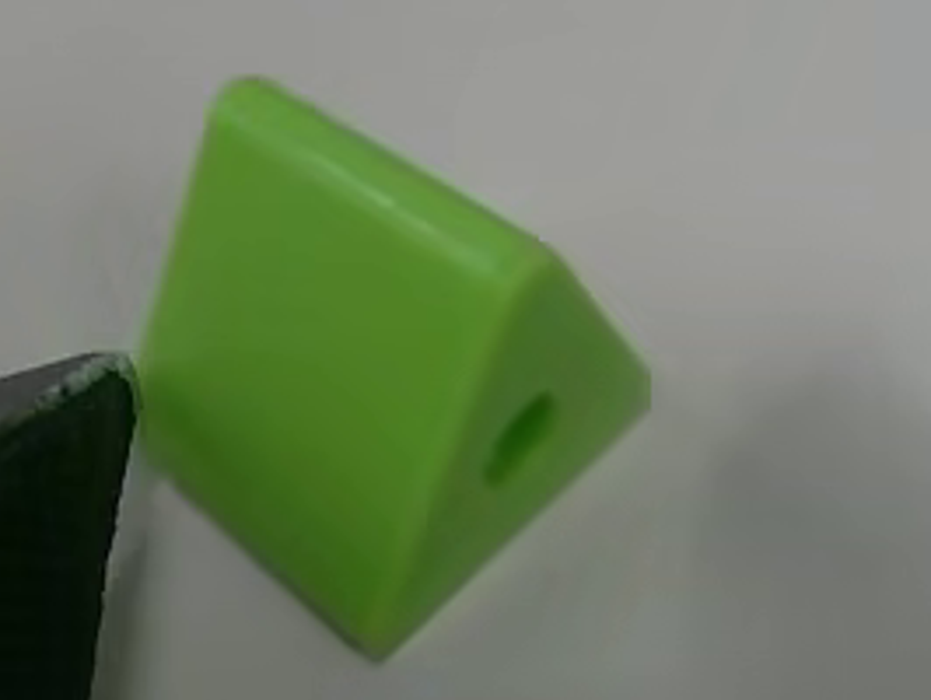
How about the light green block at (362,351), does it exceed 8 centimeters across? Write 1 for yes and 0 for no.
0
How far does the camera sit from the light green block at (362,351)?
0.098 meters
